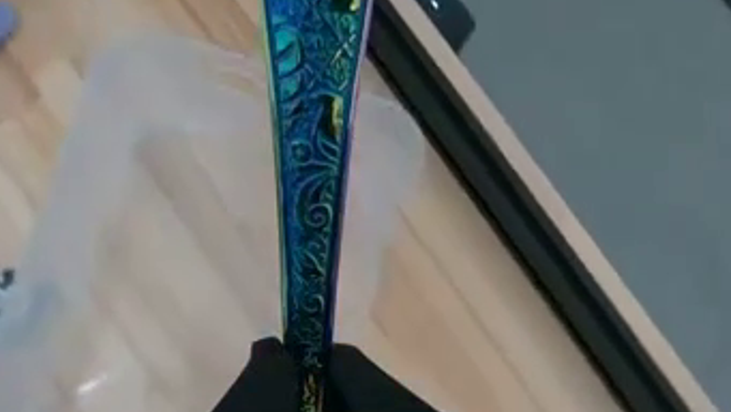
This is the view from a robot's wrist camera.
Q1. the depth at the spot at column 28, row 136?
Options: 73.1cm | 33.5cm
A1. 33.5cm

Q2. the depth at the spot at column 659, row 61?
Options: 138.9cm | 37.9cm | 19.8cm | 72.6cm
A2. 138.9cm

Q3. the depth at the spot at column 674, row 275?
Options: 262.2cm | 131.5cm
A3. 131.5cm

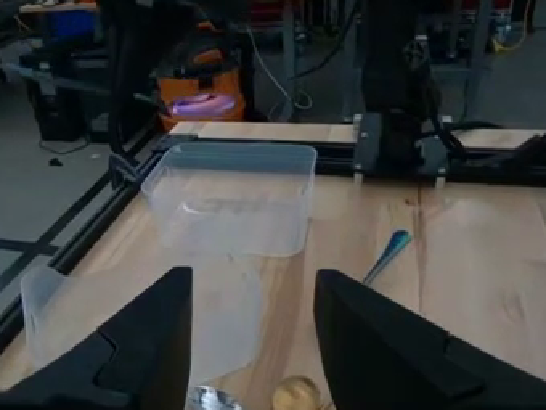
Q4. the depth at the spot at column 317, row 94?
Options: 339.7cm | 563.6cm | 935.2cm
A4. 339.7cm

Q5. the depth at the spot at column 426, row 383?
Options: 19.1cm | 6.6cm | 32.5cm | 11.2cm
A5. 6.6cm

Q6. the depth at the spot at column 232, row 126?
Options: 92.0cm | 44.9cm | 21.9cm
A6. 92.0cm

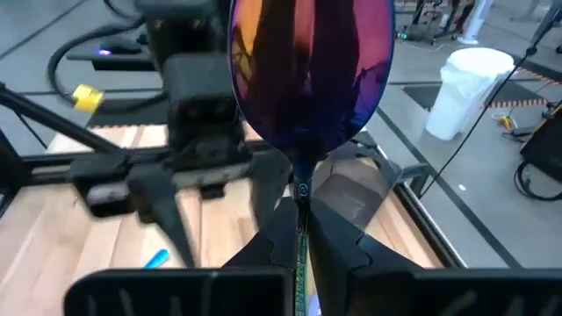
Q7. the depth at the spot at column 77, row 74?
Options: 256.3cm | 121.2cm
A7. 256.3cm

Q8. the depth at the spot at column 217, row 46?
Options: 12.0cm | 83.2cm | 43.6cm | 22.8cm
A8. 22.8cm

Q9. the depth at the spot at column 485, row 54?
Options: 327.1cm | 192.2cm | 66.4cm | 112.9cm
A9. 192.2cm

